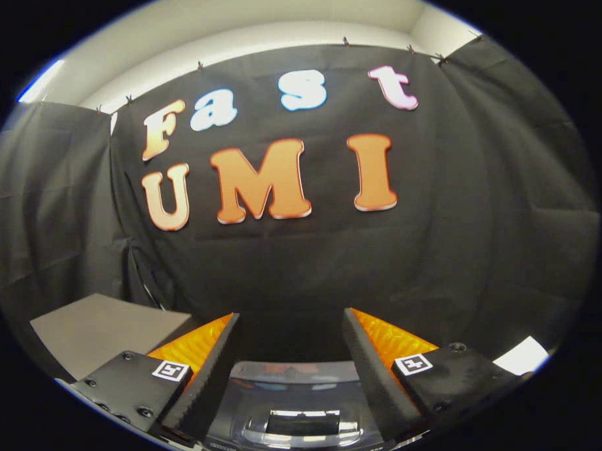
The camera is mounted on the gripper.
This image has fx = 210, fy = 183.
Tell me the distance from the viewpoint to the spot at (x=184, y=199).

Maybe 90.8 cm.

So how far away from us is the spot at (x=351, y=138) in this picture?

Somewhere near 80.6 cm.

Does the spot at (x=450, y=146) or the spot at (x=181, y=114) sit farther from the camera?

My answer is the spot at (x=181, y=114).

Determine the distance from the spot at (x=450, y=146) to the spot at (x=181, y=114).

Around 139.9 cm.

